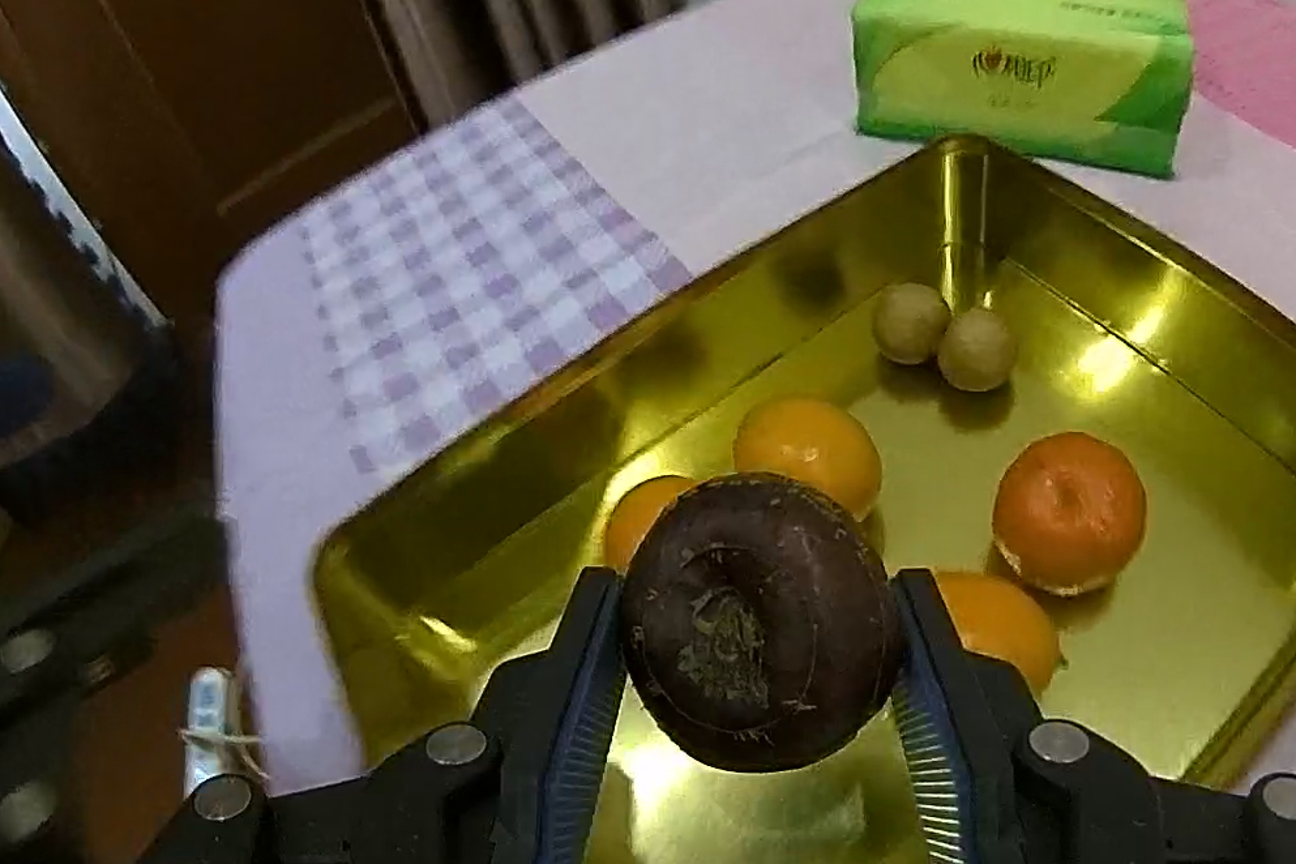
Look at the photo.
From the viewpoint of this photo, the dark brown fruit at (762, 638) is 10.0 cm away.
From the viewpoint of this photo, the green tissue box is 26.8 cm away.
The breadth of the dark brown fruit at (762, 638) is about 3.7 cm.
